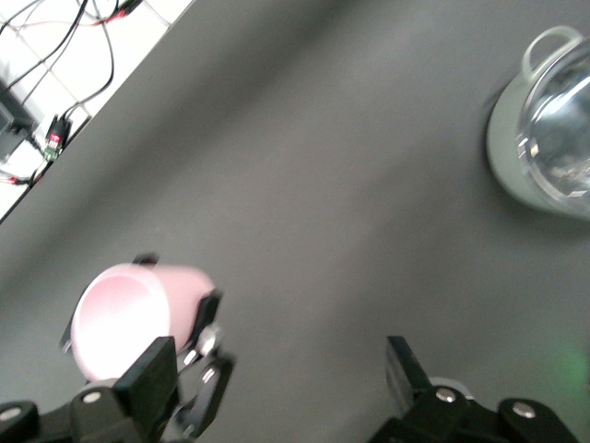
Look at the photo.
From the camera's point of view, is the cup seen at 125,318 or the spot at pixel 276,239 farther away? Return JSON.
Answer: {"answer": "spot at pixel 276,239"}
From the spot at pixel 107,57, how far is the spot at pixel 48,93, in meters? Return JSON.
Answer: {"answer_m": 0.149}
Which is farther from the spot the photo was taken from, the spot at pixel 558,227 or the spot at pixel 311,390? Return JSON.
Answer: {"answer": "spot at pixel 311,390"}
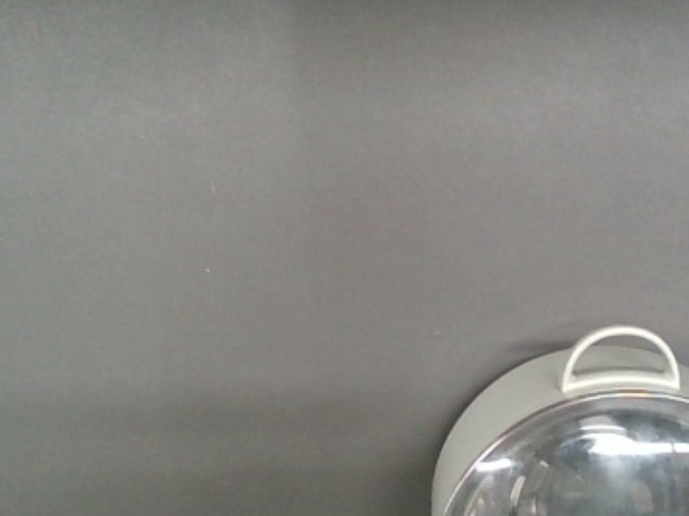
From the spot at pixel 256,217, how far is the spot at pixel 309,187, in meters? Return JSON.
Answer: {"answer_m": 0.047}
